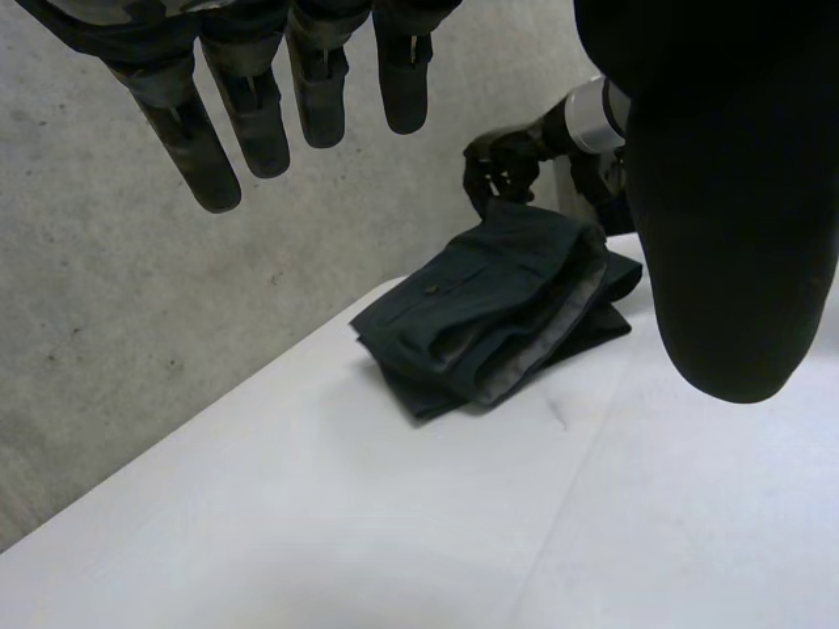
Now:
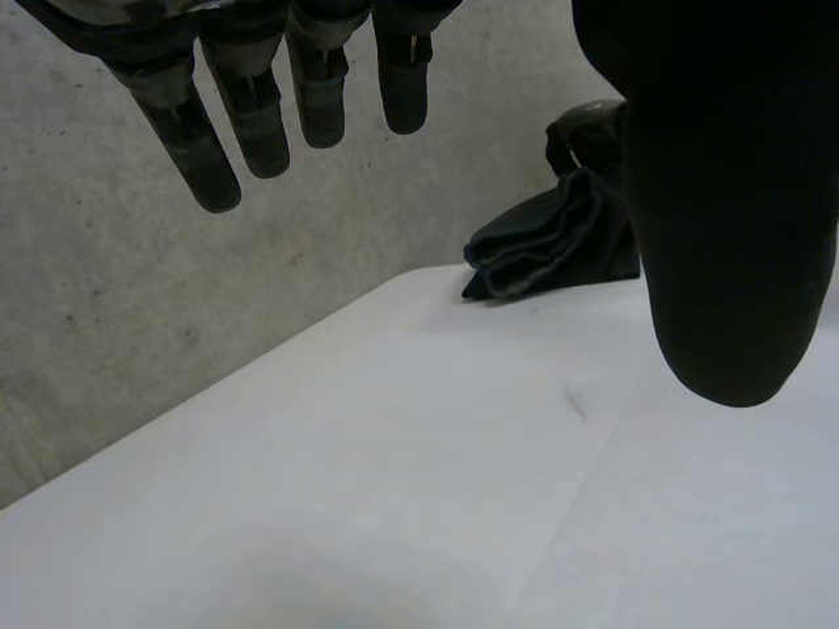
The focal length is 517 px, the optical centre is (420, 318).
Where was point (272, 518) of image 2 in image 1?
[267, 548]
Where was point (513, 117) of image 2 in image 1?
[483, 117]
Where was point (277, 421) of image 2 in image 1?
[267, 446]
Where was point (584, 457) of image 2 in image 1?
[567, 466]
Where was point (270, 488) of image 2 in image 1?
[264, 517]
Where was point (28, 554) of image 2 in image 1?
[24, 603]
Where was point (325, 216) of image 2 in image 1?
[303, 233]
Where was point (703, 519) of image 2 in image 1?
[682, 522]
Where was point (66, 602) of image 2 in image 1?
out of view
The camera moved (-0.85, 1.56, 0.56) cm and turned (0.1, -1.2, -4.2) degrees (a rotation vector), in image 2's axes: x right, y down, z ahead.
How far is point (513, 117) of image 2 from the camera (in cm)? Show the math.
Match in image 1: (483, 117)
Lens distortion: small
Without the rotation = (483, 117) rotated by (-0.1, 1.2, 4.2) degrees = (509, 123)
Parallax in y = 123 - 117 = 6 px, too small to triangulate
Depth by eye ≈ 133.3 cm
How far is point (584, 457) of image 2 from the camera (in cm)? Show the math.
Match in image 1: (567, 466)
Lens distortion: small
Without the rotation = (567, 466) rotated by (-0.1, 1.2, 4.2) degrees = (567, 479)
Parallax in y = 479 - 457 = 22 px
Pixels from centre = 479 - 318 = 161 px
Depth = (focal length · move down - pixels from centre · move ahead) / parallax = (517 · 1.56 - 161 · 0.56) / 22 = (806.52 - 90.16) / 22 = 716.36 / 22 = 32.6 cm
